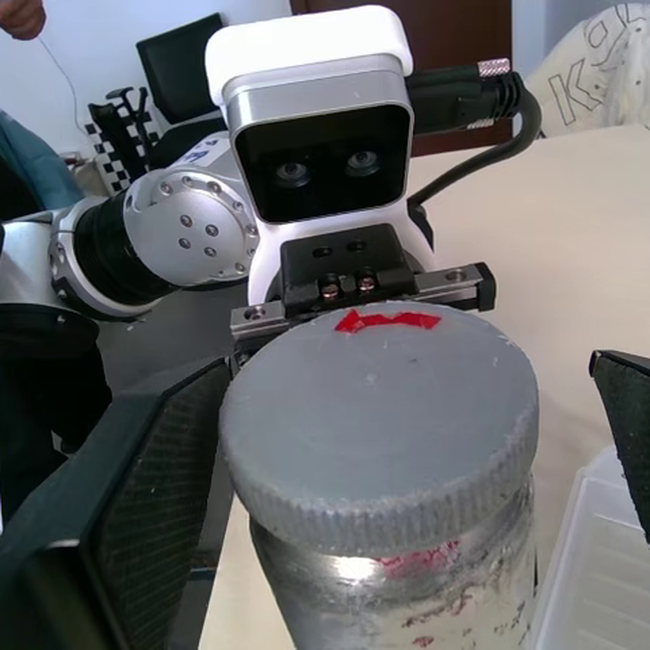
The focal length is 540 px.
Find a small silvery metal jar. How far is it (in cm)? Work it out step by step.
Position in the image: (378, 427)
Opposite edges: (233, 476), (530, 476)
Size in the image = 530 - 233 = 297 px
Real size: about 4.2 cm
Depth = focal length * real size / size in the image = 540 * 4.2 / 297 = 7.6 cm
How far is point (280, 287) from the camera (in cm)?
16.7
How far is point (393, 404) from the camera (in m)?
0.08
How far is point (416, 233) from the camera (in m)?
0.18
